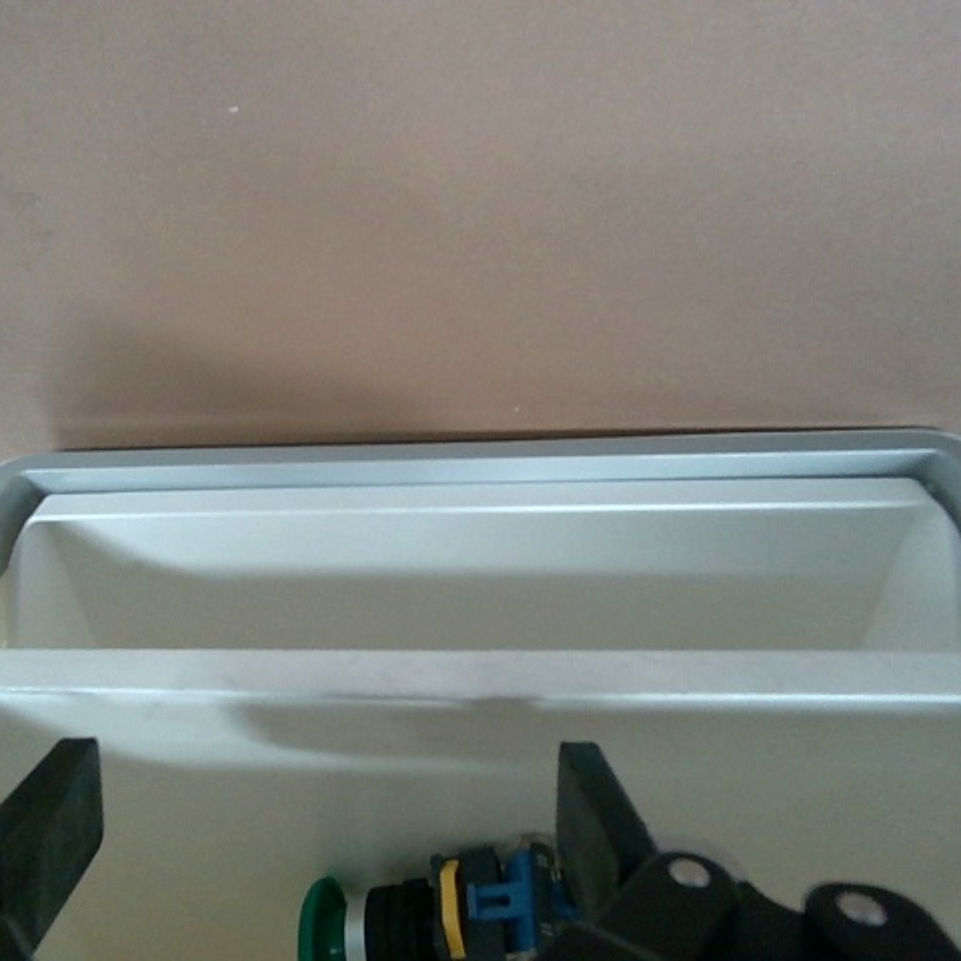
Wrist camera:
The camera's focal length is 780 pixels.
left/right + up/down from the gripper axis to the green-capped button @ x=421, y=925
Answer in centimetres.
2.1 centimeters right, 4.5 centimeters down
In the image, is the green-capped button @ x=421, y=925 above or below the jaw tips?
below
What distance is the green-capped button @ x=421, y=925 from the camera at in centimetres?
18.6 centimeters
